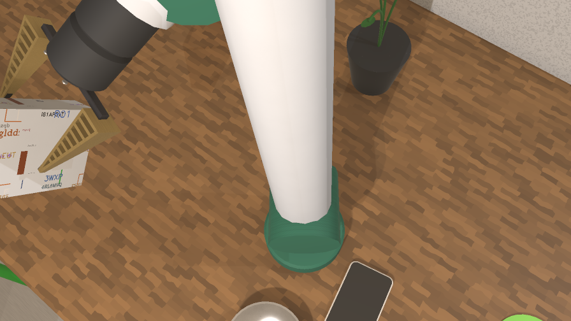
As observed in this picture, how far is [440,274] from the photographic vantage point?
772 millimetres

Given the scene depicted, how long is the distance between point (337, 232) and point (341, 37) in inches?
18.41

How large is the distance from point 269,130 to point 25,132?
258mm

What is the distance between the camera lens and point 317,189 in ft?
1.756

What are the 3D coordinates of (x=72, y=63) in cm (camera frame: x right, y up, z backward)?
(-18.2, 8.3, -41.8)

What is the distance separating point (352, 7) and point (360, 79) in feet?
0.709

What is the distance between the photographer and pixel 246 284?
30.56 inches

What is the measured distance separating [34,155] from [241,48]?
0.307 meters

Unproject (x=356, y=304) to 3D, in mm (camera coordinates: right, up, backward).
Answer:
(109, -220, -750)

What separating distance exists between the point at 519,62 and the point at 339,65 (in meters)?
0.340

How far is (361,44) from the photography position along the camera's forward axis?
2.754ft

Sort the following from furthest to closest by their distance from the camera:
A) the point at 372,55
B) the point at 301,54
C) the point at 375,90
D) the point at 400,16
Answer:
the point at 400,16, the point at 375,90, the point at 372,55, the point at 301,54

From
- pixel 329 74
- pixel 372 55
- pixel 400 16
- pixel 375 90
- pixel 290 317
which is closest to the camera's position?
pixel 329 74

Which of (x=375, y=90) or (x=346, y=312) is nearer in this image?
(x=346, y=312)

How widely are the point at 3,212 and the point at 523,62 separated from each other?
980 millimetres

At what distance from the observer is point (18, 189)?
0.503 meters

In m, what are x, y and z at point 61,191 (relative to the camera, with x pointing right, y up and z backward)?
(-0.390, -0.054, -0.854)

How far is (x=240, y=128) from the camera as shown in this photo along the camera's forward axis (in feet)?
2.930

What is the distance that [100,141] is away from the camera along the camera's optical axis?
0.456 meters

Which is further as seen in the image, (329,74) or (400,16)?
(400,16)

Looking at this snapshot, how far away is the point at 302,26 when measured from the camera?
0.287 m

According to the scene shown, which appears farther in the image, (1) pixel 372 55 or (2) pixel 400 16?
(2) pixel 400 16

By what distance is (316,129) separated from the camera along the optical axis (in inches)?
16.23
